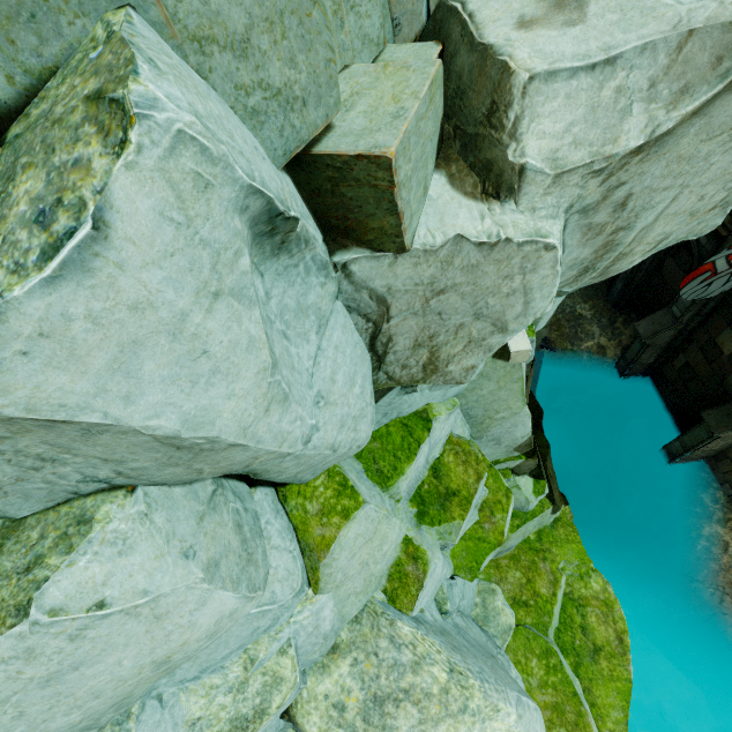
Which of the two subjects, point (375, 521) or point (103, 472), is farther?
point (375, 521)

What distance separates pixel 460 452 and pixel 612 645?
22.5ft

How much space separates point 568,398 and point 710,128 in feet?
46.2

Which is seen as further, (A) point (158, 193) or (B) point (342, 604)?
(B) point (342, 604)

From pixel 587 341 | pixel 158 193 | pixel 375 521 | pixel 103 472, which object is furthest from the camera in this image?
pixel 587 341

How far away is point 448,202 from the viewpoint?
265cm

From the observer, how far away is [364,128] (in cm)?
213

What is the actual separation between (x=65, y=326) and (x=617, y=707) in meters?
12.2

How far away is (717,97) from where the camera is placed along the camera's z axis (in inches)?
79.6

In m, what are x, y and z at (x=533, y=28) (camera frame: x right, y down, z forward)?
(1.08, -2.17, 2.38)

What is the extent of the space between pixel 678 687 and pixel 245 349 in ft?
50.3

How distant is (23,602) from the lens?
1581mm

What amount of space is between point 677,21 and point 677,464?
14.7 meters

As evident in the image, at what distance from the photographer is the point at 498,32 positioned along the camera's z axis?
246 cm

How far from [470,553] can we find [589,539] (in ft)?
26.9

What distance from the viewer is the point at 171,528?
208 centimetres

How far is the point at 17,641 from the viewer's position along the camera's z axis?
1554 millimetres

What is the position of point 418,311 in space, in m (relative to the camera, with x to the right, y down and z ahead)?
(0.43, -0.45, 3.02)

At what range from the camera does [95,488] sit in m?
1.88

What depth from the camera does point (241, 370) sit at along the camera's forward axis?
1574 mm

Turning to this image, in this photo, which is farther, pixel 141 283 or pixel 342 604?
pixel 342 604

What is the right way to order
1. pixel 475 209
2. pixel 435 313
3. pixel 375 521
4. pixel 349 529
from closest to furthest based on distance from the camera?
1. pixel 475 209
2. pixel 435 313
3. pixel 349 529
4. pixel 375 521

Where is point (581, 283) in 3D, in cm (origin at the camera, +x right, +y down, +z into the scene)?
(193, -74, 330)
